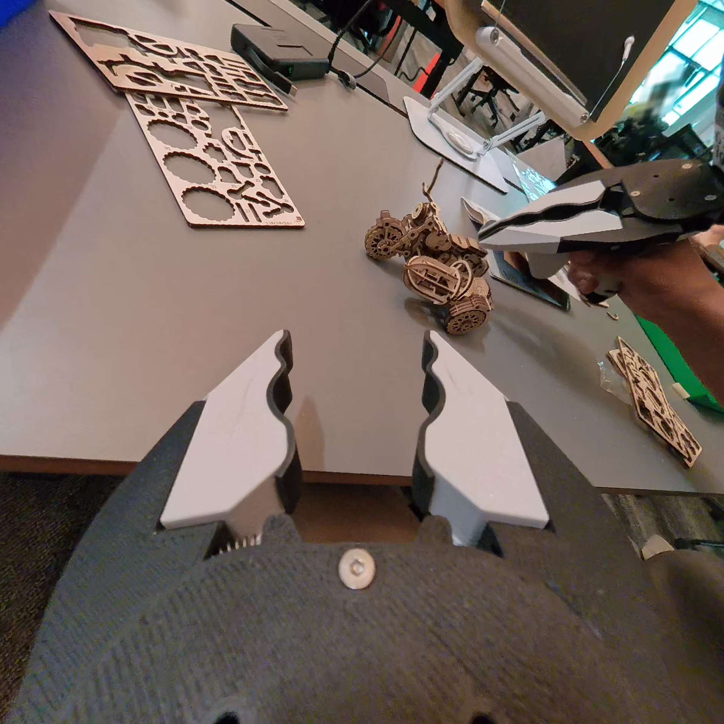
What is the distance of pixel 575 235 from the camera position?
0.787 feet

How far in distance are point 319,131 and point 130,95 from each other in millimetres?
186

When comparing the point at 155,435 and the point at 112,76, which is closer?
the point at 155,435

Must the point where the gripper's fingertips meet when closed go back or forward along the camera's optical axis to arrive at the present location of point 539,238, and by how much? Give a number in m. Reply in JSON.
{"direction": "forward", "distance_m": 0.100}

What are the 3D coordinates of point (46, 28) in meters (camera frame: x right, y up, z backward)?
(-0.233, 0.246, -0.224)

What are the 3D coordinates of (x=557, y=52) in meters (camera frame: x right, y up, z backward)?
(0.261, 0.414, -0.406)

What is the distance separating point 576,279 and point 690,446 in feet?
1.063

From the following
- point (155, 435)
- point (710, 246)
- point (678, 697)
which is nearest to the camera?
point (678, 697)

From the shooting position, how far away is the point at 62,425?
126 millimetres

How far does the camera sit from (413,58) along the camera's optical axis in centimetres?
332.9

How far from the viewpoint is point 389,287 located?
0.898 ft

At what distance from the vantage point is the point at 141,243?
0.592 ft

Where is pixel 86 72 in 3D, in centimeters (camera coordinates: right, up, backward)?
(-20.1, 21.1, -22.2)

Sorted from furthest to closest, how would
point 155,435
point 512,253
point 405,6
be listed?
point 405,6 > point 512,253 > point 155,435

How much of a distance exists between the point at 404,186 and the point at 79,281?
14.00 inches

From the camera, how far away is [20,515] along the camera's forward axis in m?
0.588

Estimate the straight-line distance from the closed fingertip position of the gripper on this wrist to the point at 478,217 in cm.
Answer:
37.9

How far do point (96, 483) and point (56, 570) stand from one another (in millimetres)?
156

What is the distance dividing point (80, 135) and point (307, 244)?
155 mm

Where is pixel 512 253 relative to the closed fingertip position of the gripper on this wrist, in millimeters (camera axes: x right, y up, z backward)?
(187, 120, -225)

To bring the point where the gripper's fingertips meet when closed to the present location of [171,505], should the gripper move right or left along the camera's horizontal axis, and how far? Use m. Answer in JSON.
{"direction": "left", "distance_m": 0.040}

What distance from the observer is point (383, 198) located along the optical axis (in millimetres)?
346

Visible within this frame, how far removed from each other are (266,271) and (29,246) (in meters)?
0.117

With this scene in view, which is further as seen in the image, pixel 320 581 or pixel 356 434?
pixel 356 434

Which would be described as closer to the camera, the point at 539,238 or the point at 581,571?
the point at 581,571

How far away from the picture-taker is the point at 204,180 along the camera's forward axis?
228mm

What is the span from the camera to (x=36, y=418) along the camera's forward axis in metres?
0.123
